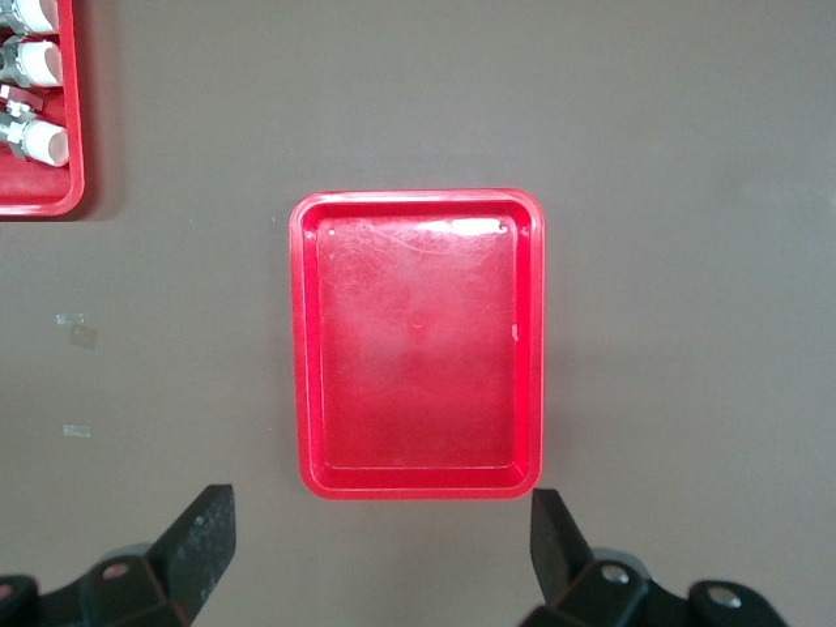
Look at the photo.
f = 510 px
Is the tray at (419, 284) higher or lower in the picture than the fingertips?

Higher

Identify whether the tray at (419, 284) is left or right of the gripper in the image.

Right

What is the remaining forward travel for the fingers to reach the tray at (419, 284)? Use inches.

15.9 inches

